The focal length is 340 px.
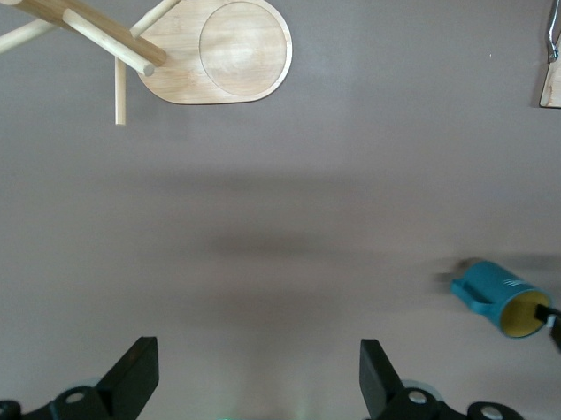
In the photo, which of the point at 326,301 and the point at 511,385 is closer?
the point at 326,301

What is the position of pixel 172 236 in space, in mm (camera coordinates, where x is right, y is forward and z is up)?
(-172, 548, -43)

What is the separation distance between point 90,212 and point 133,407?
47.9 cm

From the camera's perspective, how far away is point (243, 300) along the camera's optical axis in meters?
0.585

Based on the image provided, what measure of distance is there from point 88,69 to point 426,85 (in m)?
0.480

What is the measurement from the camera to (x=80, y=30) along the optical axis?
0.240m

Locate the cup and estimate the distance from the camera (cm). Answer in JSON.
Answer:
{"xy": [501, 294], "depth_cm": 46.2}

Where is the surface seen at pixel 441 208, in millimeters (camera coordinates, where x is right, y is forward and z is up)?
(259, 549, 3)

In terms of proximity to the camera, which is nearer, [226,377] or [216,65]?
[216,65]

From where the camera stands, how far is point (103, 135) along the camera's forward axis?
0.501 meters

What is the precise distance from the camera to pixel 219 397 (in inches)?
25.28

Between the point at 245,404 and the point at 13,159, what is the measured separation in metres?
0.573

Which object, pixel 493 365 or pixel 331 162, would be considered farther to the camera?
pixel 493 365

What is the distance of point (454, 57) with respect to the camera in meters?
0.486

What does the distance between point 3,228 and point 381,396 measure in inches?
24.78

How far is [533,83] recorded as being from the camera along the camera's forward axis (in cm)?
49.9

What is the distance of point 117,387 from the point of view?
11.4cm

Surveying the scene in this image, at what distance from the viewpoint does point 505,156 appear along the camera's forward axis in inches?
20.80

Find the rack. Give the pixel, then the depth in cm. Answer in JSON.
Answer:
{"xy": [219, 51], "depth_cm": 47.0}
